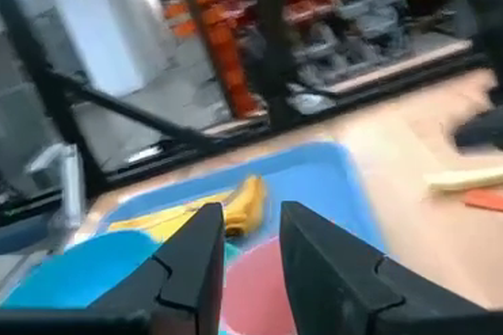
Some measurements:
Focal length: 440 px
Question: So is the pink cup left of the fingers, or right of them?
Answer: right

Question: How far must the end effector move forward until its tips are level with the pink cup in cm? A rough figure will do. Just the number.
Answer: 9

